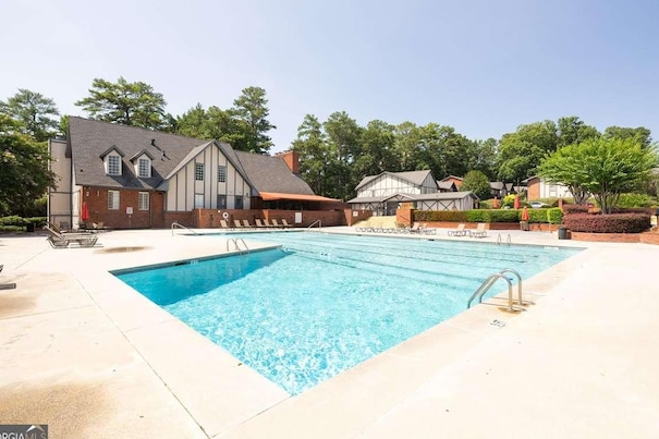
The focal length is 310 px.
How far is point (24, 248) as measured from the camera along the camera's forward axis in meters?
12.2

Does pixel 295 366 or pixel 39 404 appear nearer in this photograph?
pixel 39 404

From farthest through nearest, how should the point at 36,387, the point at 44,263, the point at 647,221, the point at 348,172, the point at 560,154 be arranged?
the point at 348,172
the point at 560,154
the point at 647,221
the point at 44,263
the point at 36,387

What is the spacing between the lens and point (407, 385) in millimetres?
2939

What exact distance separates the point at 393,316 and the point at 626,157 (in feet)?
70.5

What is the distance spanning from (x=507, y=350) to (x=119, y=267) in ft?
31.2

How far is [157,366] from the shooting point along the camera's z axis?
3.27 metres

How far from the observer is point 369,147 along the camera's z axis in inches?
2353

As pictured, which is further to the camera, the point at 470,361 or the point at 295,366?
the point at 295,366

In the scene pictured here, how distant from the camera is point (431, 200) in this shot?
43345 mm

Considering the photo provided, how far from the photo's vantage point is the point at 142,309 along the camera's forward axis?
516cm

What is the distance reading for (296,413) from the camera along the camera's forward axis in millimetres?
2492

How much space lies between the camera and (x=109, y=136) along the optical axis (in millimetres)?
27836

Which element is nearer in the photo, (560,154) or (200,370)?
(200,370)

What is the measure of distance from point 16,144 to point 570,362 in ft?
86.3

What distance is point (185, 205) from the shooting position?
28490 millimetres

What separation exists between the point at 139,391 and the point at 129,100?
50619 millimetres

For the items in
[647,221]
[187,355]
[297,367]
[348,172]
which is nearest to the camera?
[187,355]

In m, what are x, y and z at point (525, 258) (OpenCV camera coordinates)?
(8.60, 1.70, 13.82)

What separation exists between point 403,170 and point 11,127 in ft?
194

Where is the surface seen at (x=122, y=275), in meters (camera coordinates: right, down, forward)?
(-5.83, 1.55, 8.78)

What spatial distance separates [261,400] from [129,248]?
42.1 feet

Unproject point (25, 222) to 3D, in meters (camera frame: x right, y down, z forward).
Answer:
(-21.69, 0.21, 22.11)
